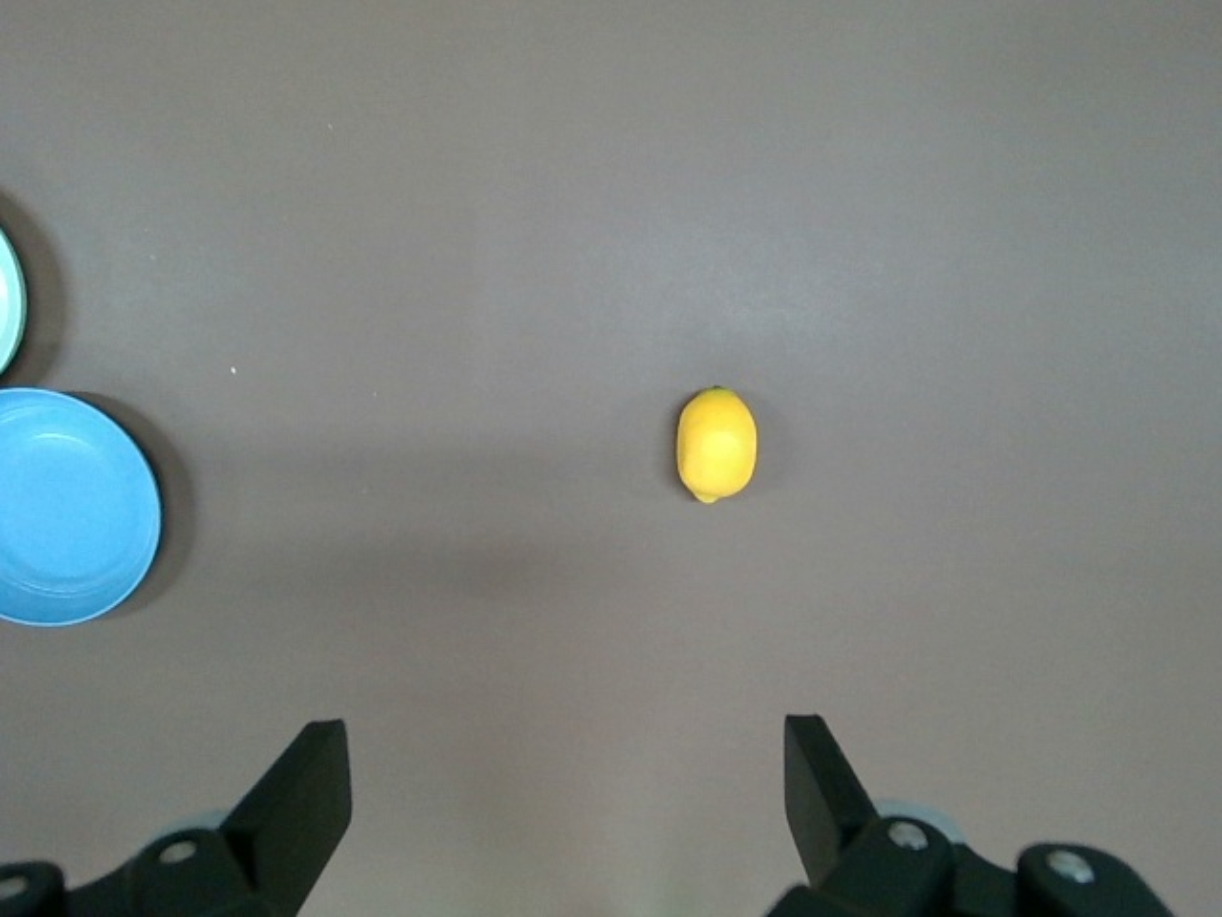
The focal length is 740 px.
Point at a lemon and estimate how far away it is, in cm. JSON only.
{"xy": [715, 447], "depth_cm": 55.6}
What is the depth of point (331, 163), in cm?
58.2
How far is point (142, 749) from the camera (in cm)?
65.3
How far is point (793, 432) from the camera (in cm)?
61.3
